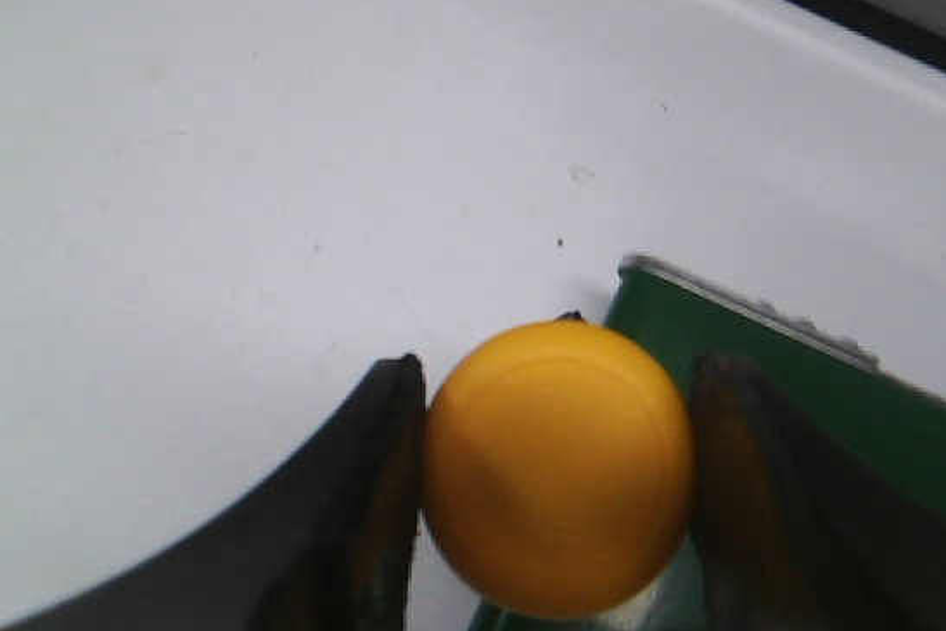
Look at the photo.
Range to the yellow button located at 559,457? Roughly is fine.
4 inches
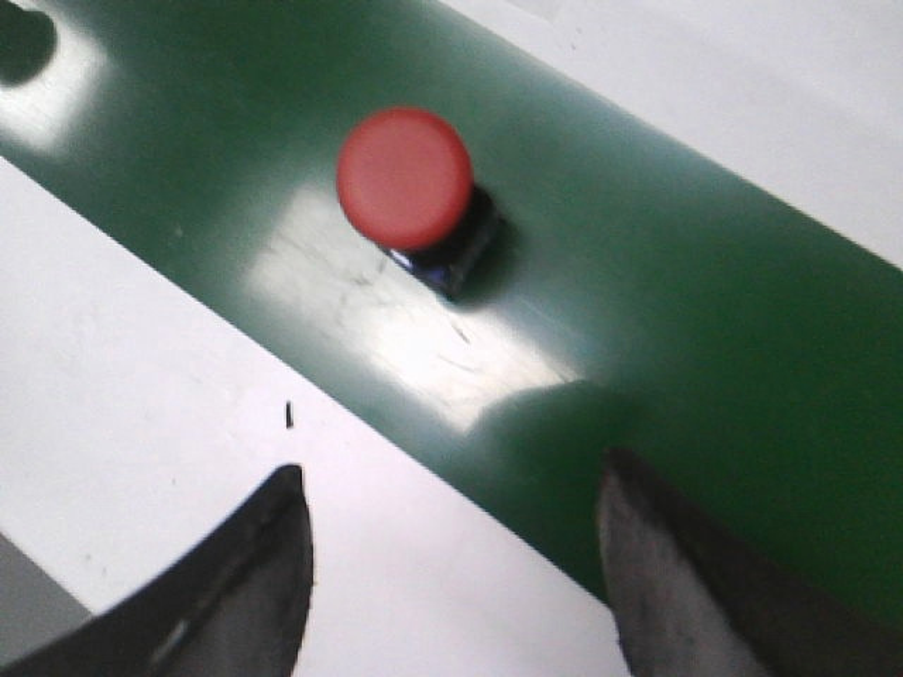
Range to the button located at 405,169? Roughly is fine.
6 inches
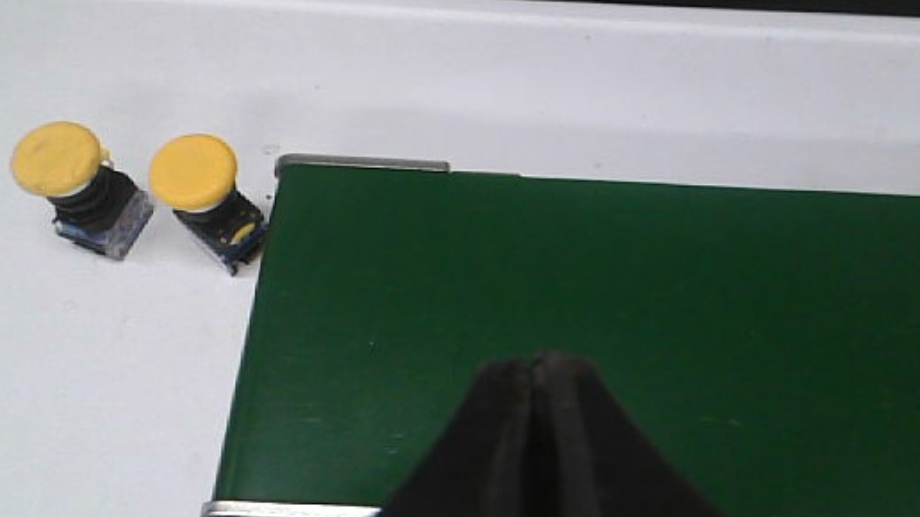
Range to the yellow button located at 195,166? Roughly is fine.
15 inches
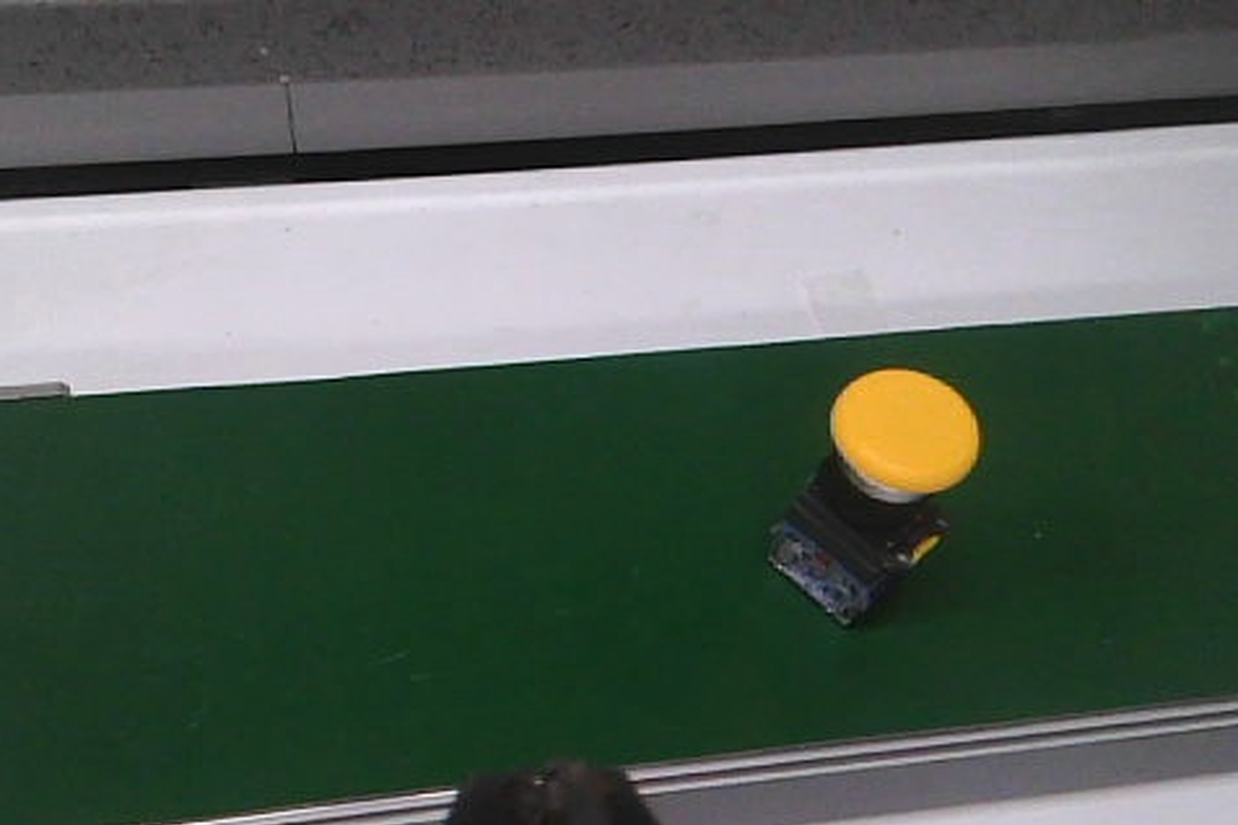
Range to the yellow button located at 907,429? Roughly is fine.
13 inches
